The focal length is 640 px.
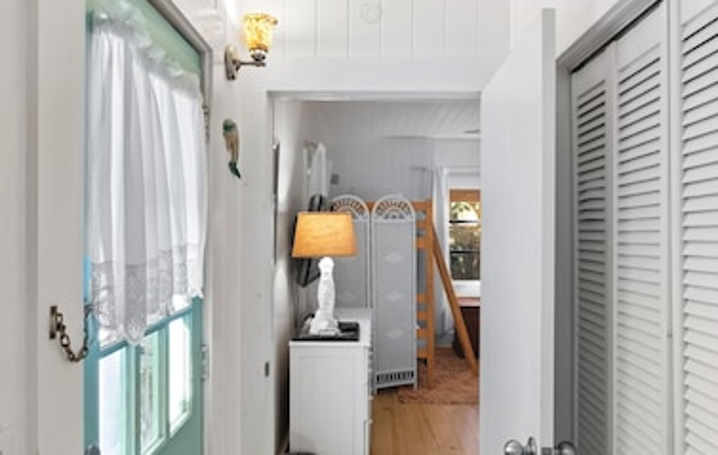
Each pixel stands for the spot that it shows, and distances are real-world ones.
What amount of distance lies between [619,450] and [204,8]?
1583 millimetres

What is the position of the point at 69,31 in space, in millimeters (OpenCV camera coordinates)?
(-455, -305, 1020)

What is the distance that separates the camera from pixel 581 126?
1.79m

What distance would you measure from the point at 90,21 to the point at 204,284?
88 cm

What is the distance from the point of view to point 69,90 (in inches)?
40.0

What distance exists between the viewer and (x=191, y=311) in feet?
5.95

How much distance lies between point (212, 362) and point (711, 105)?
4.72 ft

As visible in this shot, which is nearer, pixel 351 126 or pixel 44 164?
pixel 44 164

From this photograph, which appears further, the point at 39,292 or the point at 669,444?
the point at 669,444

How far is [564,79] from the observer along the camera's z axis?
1.88m

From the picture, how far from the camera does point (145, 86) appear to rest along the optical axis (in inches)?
52.1

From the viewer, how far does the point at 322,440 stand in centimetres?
334

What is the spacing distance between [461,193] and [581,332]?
17.7 ft

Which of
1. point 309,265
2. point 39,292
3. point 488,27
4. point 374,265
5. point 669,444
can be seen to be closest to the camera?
point 39,292

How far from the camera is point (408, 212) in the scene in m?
5.68

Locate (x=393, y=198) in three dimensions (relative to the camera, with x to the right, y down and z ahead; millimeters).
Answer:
(301, -242, 5733)

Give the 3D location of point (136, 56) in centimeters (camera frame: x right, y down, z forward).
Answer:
(-44, -34, 129)

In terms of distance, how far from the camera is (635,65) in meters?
1.47

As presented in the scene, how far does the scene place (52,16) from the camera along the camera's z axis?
963 mm

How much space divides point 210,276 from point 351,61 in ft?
3.29

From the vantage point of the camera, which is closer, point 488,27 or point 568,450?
point 568,450

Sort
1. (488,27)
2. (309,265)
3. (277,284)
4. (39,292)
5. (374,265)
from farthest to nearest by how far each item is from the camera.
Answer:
(374,265) > (309,265) > (277,284) > (488,27) > (39,292)

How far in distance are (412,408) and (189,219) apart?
3808mm
